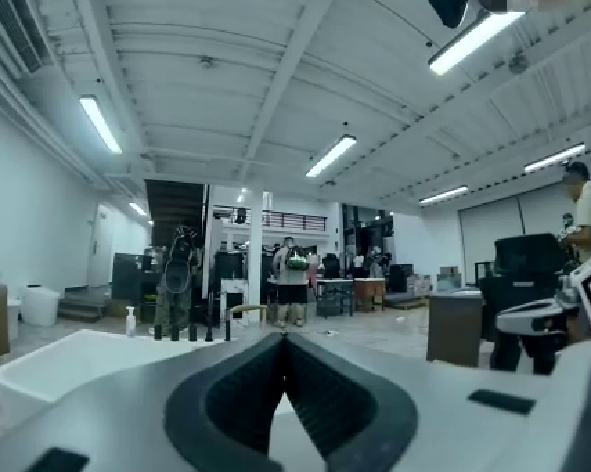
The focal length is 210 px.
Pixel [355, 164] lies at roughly 3.64m from the camera.
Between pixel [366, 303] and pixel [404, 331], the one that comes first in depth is pixel [404, 331].
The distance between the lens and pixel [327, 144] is 3.07m.
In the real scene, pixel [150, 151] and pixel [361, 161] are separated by 3.51m, point to point.
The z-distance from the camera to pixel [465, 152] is 2.97m.
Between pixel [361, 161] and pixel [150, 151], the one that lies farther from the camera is pixel [361, 161].
